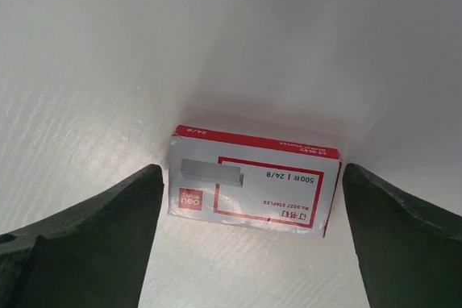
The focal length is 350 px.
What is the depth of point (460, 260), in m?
0.065
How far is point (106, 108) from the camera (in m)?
0.151
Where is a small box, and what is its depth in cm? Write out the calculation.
Location: (249, 181)
Edge pixels: (169, 169), (333, 194)
Apparent span = √((333 - 169)² + (194 - 169)²) = 166 px
Actual span ≈ 6.9 cm
Depth = focal length · actual span / apparent span = 350 · 6.9 / 166 = 14.5 cm
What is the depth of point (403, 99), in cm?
14.1
